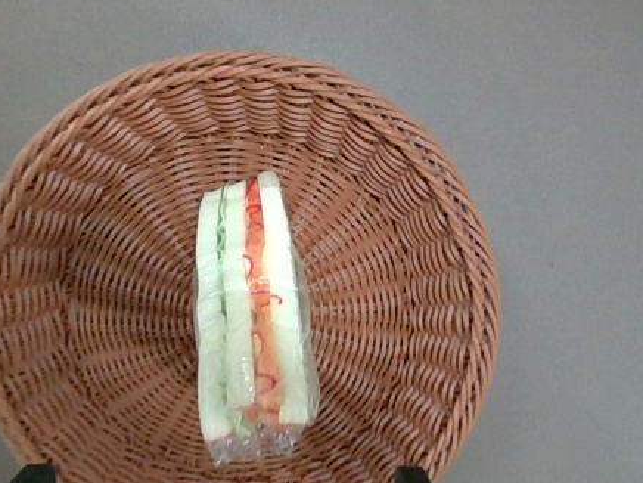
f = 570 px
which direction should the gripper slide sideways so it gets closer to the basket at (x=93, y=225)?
Left.
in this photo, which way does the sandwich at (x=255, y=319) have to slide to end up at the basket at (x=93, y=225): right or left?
Left.
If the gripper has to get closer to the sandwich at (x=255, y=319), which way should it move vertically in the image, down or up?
Up.
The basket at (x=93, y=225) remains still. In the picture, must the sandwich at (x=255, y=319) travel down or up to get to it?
Up.
